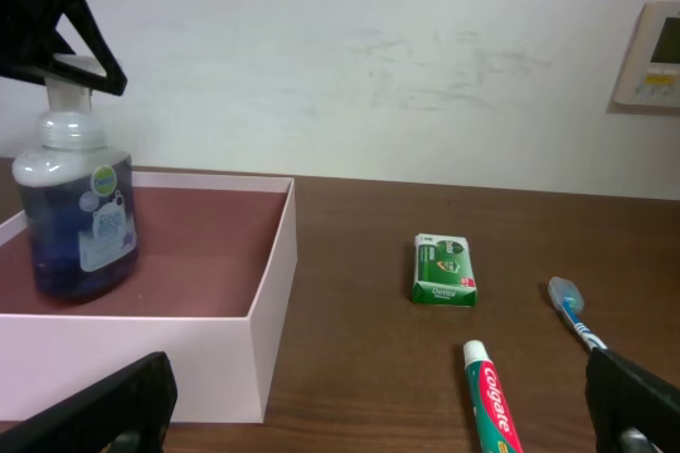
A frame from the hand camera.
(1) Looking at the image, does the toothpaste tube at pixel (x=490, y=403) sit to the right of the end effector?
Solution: Yep.
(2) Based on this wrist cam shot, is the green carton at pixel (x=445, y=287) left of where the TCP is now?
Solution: Nope.
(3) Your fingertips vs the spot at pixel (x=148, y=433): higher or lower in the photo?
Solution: Higher.
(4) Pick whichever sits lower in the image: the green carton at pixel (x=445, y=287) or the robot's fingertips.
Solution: The robot's fingertips.
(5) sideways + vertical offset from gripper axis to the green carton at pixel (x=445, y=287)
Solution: 65 mm to the right and 131 mm down.
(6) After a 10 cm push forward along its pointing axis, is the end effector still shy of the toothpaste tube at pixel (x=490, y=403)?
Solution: Yep.
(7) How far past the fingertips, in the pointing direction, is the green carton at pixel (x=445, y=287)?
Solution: 238 mm.
